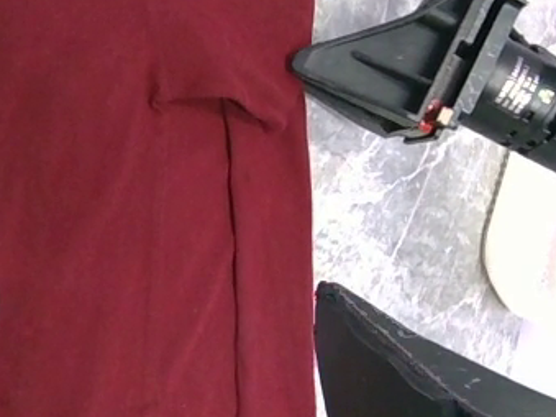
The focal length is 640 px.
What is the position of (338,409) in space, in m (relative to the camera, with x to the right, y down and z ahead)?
(0.012, 0.039, 0.129)

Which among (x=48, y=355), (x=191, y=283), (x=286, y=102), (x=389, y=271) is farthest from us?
(x=389, y=271)

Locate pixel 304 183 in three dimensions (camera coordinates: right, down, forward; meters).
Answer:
(0.016, -0.017, 0.437)

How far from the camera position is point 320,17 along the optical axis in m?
0.44

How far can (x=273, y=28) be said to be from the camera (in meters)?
0.39

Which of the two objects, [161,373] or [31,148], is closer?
[31,148]

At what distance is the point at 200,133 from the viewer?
13.81 inches

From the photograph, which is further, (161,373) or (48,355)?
(161,373)

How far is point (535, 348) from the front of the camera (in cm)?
90.5

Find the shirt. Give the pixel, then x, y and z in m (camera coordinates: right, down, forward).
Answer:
(99,146), at (-0.084, -0.029, 0.296)

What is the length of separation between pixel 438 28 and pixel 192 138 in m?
0.16

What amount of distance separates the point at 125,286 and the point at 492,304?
1.897 ft

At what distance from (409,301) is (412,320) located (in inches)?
0.93

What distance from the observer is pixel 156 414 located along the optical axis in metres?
0.35

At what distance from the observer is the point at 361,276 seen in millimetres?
527

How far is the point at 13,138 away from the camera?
257 mm

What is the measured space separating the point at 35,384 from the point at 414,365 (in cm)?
23.4

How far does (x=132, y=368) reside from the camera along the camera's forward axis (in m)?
0.33
